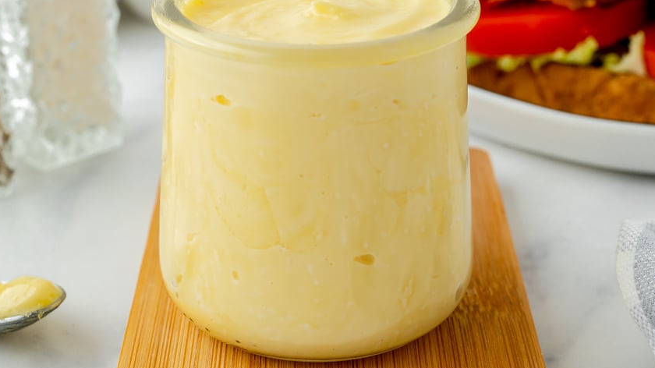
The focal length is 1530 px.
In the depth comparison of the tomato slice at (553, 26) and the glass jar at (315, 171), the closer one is the glass jar.
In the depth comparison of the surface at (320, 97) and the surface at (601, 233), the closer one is the surface at (320, 97).
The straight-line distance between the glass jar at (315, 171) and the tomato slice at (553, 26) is 17.6 cm.
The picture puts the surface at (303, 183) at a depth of 35.2 cm.
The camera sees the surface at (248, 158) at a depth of 35.5 cm.
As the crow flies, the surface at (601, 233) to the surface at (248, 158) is 13.4 cm.
